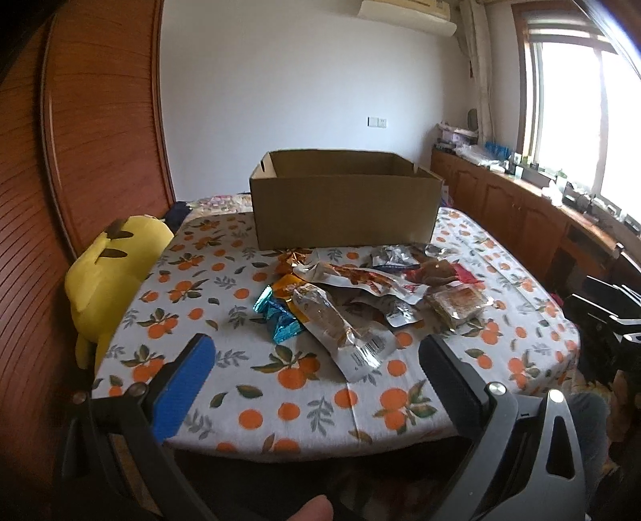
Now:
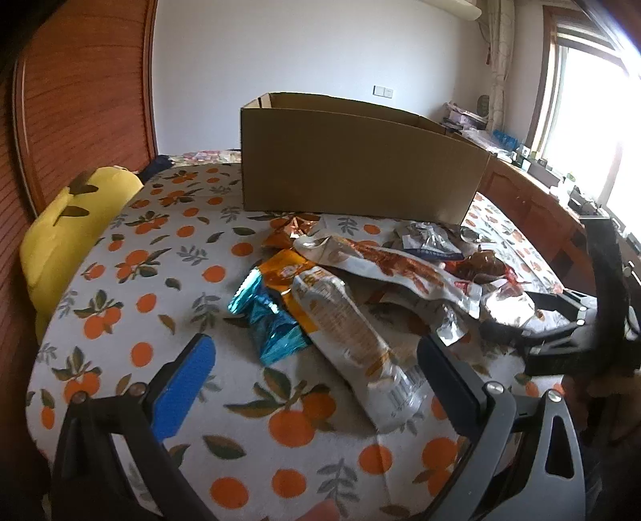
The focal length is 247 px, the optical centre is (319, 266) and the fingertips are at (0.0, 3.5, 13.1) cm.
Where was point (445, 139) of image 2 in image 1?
[405, 180]
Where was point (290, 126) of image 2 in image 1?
[285, 189]
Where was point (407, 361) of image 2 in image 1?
[366, 336]
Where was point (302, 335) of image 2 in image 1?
[299, 325]
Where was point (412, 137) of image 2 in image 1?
[379, 183]
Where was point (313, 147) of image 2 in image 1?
[303, 202]
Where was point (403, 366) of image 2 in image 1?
[363, 340]
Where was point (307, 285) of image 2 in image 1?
[302, 294]
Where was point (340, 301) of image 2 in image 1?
[322, 303]
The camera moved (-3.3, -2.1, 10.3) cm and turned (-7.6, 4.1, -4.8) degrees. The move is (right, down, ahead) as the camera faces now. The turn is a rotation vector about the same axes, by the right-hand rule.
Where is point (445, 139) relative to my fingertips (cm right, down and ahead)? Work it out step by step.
Match in image 1: (405, 180)
Lens distortion: too large to triangulate
Depth by eye ≈ 22.6 cm
Right of the camera ≈ 14.3 cm
Down from the camera ≈ -14.3 cm
From the fingertips = (right, down, depth) - fingertips = (14.3, -14.3, 22.6) - (0.0, 3.5, 13.1) = (14.3, -17.8, 9.5) cm
If I closed now, would that point be between the fingertips? no
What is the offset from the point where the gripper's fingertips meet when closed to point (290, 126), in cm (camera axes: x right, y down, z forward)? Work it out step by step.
Match in image 1: (285, 189)
Lens distortion: too large to triangulate
Depth by eye ≈ 21.0 cm
Right of the camera ≈ -2.8 cm
Down from the camera ≈ -13.6 cm
From the fingertips = (right, down, depth) - fingertips = (-2.8, -13.6, 21.0) - (0.0, 3.5, 13.1) = (-2.8, -17.1, 7.9) cm
If I closed now, would that point be between the fingertips? no
